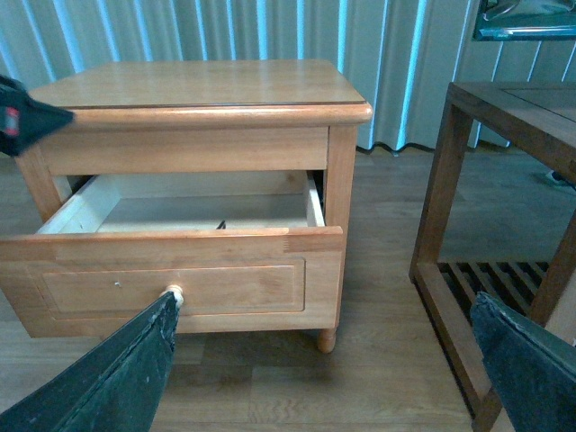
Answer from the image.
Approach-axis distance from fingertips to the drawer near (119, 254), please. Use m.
0.227 m
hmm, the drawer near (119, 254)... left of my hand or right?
left
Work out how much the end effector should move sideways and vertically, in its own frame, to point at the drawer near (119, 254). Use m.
left by 0.185 m and down by 0.146 m
